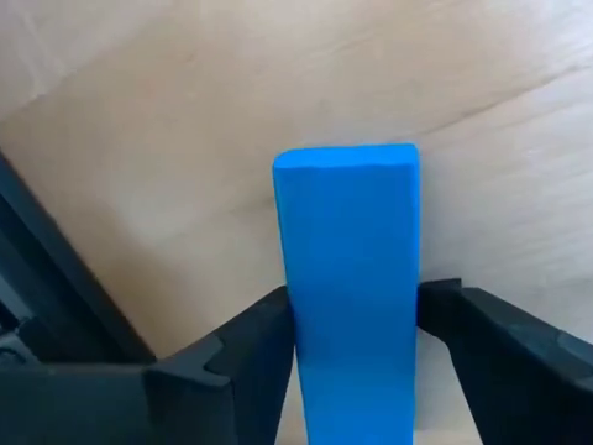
1. Could you estimate how far point (533, 63) is from the camera? Measure in centimetres. Tell me briefly.
Around 7.2 centimetres.
2. Tell me if point (9, 268) is nearer to the camera than 20 centimetres. Yes or no?
Yes.
3. Determine whether point (536, 263) or point (147, 288) is closer to the camera. Answer in a sentence.
Point (536, 263) is closer.
